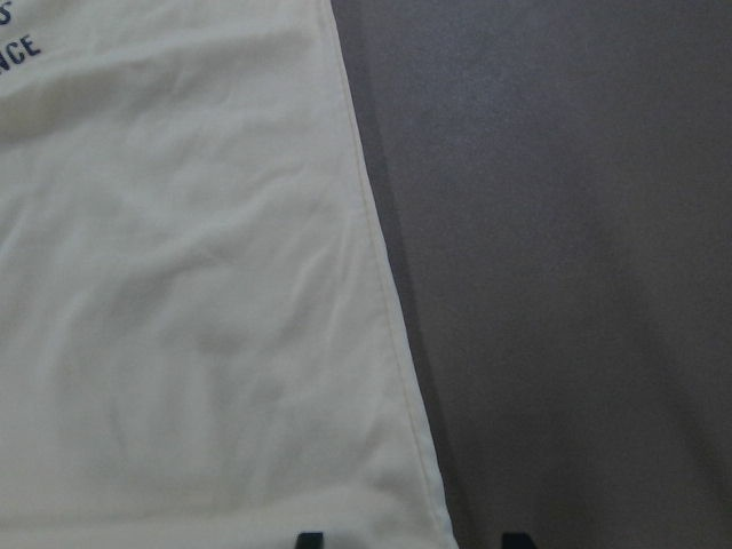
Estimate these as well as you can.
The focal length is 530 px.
1. From this vantage point, how far off is point x=402, y=22?
approximately 213 mm
2. In this picture, how far from the camera is point x=402, y=254?
approximately 186 mm
3. How far does the camera sit from point x=249, y=225?
approximately 191 mm
4. Give me the depth of point x=45, y=296.
approximately 189 mm
5. point x=549, y=200 further than 100 mm from cam
True or false?
true
6. Camera-to-point x=671, y=129 range?
approximately 191 mm
7. Compute the norm of the vector from point x=45, y=296 to point x=402, y=254.
approximately 129 mm
